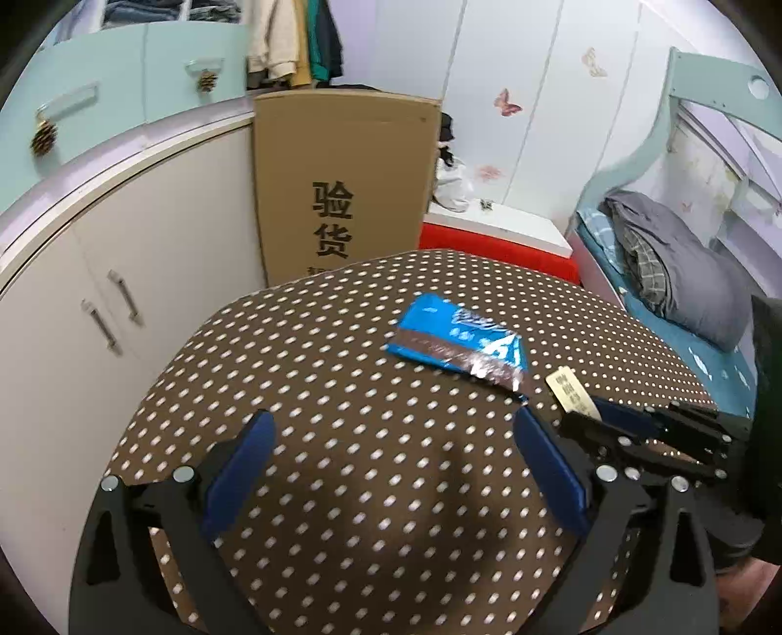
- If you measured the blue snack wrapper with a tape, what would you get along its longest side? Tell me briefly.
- About 8.9 cm.
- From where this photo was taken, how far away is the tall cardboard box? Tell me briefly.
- It's 66.6 cm away.
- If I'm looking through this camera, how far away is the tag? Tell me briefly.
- I'd say 17.3 cm.
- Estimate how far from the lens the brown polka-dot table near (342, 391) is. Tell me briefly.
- Close to 16.8 cm.
